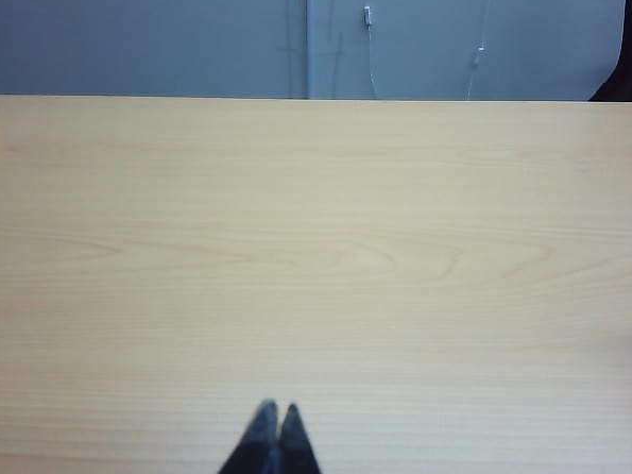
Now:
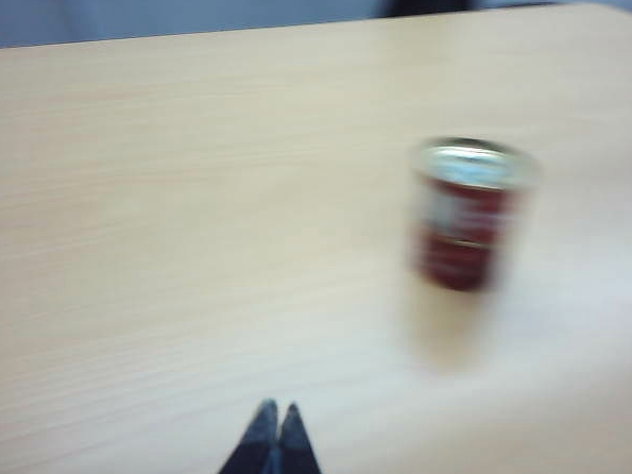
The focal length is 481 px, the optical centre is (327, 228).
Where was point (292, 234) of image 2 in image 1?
[525, 320]
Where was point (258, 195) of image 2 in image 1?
[486, 271]
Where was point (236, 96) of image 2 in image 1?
[458, 165]
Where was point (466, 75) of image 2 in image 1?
out of view
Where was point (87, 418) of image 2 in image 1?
[338, 459]
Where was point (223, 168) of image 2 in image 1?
[450, 237]
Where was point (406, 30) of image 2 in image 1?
out of view
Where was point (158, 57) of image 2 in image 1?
[384, 120]
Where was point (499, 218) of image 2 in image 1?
out of view
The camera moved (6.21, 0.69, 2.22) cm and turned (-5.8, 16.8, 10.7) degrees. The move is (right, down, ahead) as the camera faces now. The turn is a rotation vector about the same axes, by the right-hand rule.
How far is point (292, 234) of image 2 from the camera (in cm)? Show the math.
Match in image 1: (525, 320)
Lens distortion: small
Corrected for the turn = (525, 320) rotated by (5.8, -16.8, -10.7) degrees = (381, 243)
Disparity in x = 381 - 292 = 89 px
Pixels from centre = 381 - 327 = 54 px
Depth = (focal length × move right - pixels from centre × move ahead) / disparity = (481 × 6.21 - 54 × 2.22) / 89 = (2987.01 - 119.88) / 89 = 2867.13 / 89 = 32.2 cm
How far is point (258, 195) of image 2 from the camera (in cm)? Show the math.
Match in image 1: (486, 271)
Lens distortion: small
Corrected for the turn = (486, 271) rotated by (5.8, -16.8, -10.7) degrees = (341, 205)
Disparity in x = 341 - 258 = 83 px
Pixels from centre = 341 - 327 = 14 px
Depth = (focal length × move right - pixels from centre × move ahead) / disparity = (481 × 6.21 - 14 × 2.22) / 83 = (2987.01 - 31.08) / 83 = 2955.93 / 83 = 35.6 cm
